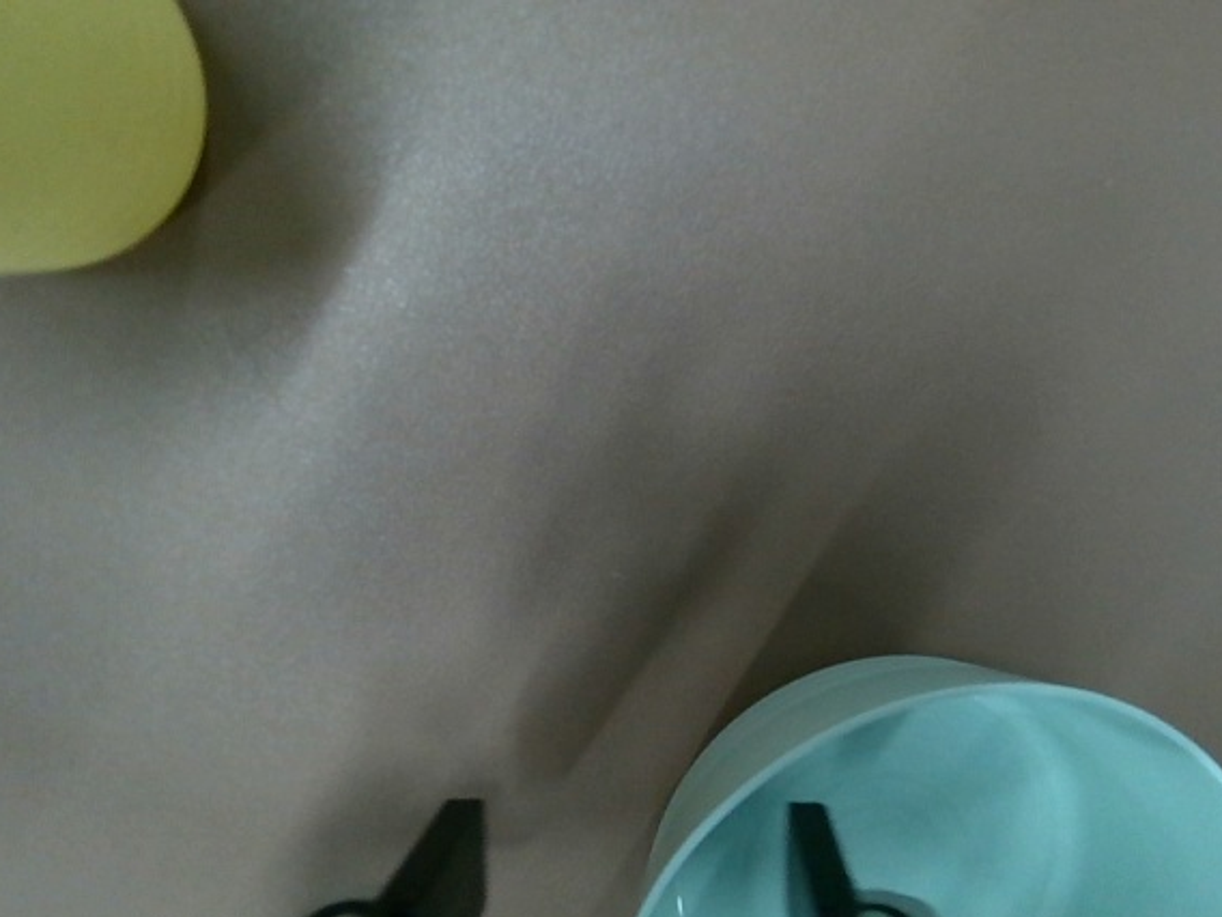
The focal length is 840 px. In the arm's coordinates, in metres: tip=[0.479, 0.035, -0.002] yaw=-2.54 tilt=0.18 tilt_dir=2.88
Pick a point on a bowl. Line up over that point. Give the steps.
Bowl: at (1029, 838)
Where the gripper would land: (636, 841)
Gap right in the image ≈ 0.087 m
Gap up in the image ≈ -0.013 m
Image right, in the arm's axes = (cos(yaw), sin(yaw)) = (cos(-2.54), sin(-2.54)) = (-0.824, -0.566)
Image up, in the arm's axes = (-sin(yaw), cos(yaw)) = (0.566, -0.824)
Move = gap right × image right + gap up × image up = 0.087 × (-0.824, -0.566) + (-0.013) × (0.566, -0.824) = (-0.079, -0.039) m
Goal = tip + move = (0.479, 0.035) + (-0.079, -0.039) = (0.400, -0.004) m
Length of the move = √((-0.079)² + (-0.039)²) = 0.088 m
Lined up to begin with (within 0.02 m)? 0.088 ≥ 0.02, so no
